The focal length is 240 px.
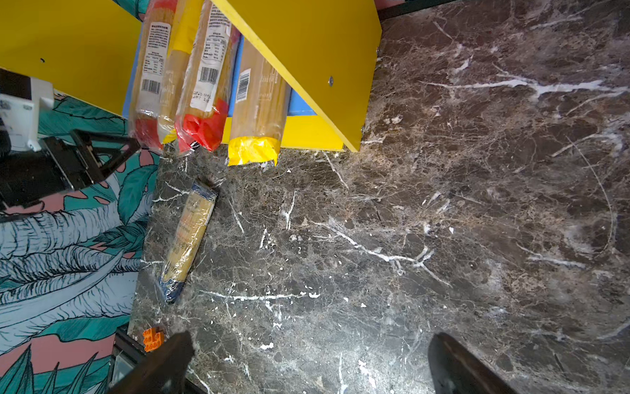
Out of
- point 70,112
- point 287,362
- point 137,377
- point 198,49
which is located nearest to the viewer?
point 137,377

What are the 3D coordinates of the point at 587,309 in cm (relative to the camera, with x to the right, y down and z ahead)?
(29.6, 11.4, 26.4)

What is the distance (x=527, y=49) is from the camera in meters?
0.329

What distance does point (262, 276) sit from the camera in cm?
45.9

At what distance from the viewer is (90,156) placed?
307 millimetres

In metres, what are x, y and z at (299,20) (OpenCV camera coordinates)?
(-0.015, -0.146, 0.219)

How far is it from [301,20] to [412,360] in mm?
400

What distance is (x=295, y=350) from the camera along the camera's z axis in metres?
0.404

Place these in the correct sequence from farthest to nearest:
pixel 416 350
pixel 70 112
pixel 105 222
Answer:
1. pixel 105 222
2. pixel 70 112
3. pixel 416 350

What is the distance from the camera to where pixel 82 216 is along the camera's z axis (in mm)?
583

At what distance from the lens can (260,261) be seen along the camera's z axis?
466 millimetres

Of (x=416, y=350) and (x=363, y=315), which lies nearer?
(x=416, y=350)

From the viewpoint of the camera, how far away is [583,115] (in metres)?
0.293

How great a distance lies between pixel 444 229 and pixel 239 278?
1.261ft

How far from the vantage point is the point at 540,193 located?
298mm

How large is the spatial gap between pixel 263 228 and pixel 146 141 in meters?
0.254

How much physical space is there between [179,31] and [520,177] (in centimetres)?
53.1

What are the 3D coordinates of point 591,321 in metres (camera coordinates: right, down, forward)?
(0.298, 0.125, 0.261)

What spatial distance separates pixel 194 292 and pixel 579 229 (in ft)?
2.149

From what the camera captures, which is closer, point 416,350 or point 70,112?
point 416,350

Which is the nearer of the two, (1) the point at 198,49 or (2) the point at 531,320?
(2) the point at 531,320

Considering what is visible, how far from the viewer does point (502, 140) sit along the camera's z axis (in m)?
0.324

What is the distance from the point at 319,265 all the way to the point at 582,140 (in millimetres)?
368
